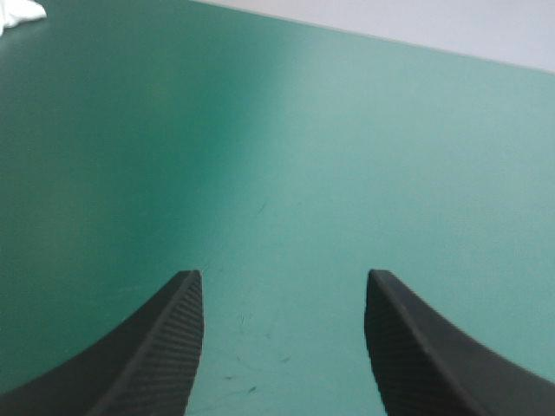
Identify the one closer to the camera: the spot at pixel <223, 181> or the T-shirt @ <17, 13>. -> The spot at pixel <223, 181> is in front.
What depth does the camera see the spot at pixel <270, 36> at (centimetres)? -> I'd say 65.2 centimetres.
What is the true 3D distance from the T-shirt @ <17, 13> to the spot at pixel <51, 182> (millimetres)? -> Best guess: 313 millimetres.
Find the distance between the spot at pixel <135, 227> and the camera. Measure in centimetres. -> I'd say 39.1 centimetres.
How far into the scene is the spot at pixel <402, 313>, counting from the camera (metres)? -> I'd say 0.093 metres.
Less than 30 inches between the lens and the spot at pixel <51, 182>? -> Yes
